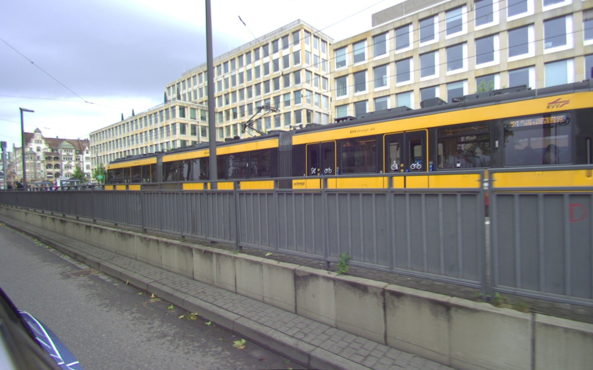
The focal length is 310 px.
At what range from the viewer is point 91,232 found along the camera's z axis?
7.44 meters

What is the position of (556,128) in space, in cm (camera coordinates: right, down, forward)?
(833, -169, 969)

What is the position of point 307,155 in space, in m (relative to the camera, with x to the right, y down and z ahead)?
(0.67, -1.18, 13.14)

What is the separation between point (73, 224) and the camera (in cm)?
842

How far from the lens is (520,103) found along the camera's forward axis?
8.38 m

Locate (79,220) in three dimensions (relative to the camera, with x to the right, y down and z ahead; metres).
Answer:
(-5.95, 1.00, 8.64)

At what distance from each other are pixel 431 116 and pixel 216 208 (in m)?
8.18

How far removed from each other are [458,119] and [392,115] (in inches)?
87.5

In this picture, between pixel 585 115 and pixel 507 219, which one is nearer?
pixel 507 219

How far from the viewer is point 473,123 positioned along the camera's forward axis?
913 cm

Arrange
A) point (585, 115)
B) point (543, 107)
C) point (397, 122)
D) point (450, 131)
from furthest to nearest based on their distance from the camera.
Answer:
point (450, 131)
point (397, 122)
point (543, 107)
point (585, 115)

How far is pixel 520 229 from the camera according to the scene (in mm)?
2101

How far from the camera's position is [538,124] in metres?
8.05

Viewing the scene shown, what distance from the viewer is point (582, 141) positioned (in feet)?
25.1

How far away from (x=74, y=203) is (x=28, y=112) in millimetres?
9458

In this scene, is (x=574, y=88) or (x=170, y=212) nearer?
(x=170, y=212)

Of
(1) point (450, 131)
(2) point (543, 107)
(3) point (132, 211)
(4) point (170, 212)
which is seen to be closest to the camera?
(4) point (170, 212)

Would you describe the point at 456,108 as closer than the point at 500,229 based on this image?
No

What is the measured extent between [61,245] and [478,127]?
1203 cm

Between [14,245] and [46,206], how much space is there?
2.84 metres

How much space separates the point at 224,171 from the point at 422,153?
1089cm

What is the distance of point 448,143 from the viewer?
11506 mm

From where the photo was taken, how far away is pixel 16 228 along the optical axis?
1175cm
